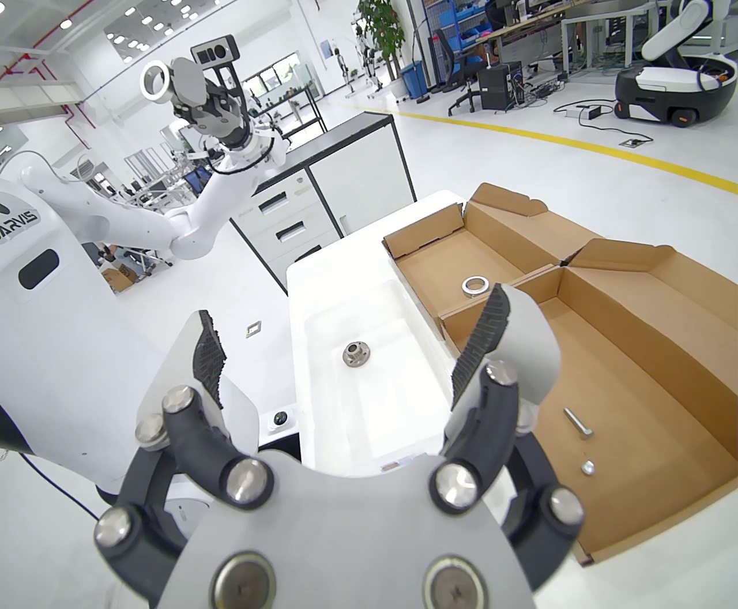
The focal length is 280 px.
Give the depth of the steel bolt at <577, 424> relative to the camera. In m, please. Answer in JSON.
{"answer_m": 0.325}
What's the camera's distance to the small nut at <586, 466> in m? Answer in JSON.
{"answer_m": 0.295}
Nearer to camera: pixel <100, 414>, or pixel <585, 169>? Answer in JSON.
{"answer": "pixel <100, 414>"}
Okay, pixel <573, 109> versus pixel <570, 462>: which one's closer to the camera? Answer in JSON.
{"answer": "pixel <570, 462>"}
